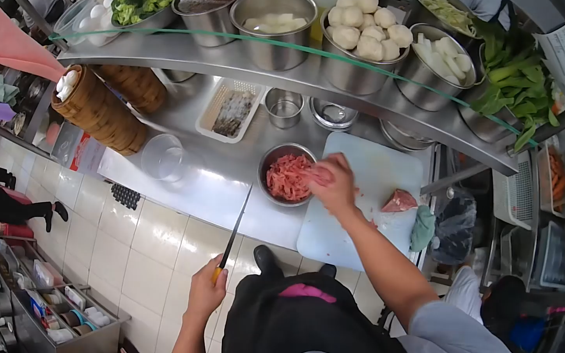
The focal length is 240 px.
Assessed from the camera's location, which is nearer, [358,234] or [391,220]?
[358,234]

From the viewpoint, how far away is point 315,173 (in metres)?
0.508

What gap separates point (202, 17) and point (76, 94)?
40.2 centimetres

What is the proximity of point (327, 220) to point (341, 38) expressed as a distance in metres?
0.500

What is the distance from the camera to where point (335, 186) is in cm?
49.4

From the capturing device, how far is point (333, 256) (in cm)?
63.6

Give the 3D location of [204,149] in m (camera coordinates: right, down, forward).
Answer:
(-0.258, -0.089, 0.768)

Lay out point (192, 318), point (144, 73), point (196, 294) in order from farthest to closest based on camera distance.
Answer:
point (144, 73), point (196, 294), point (192, 318)

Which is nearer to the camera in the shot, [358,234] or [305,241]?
[358,234]

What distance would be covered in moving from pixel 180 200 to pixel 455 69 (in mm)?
790

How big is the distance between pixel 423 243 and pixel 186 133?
0.859 meters

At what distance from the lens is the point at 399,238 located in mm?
647

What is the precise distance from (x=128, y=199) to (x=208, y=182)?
1.175 metres

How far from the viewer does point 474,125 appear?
316 mm

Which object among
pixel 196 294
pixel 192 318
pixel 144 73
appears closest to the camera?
pixel 192 318

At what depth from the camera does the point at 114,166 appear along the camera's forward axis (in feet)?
2.397

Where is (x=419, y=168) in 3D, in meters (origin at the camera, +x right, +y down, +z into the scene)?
(0.453, -0.025, 0.702)

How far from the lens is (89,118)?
18.81 inches

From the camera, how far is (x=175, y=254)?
4.749 ft

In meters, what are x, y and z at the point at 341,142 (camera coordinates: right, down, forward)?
(0.181, -0.104, 0.712)

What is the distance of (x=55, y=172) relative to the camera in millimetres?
1588

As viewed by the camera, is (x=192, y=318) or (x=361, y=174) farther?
(x=361, y=174)

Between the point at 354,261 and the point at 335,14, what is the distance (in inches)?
23.67
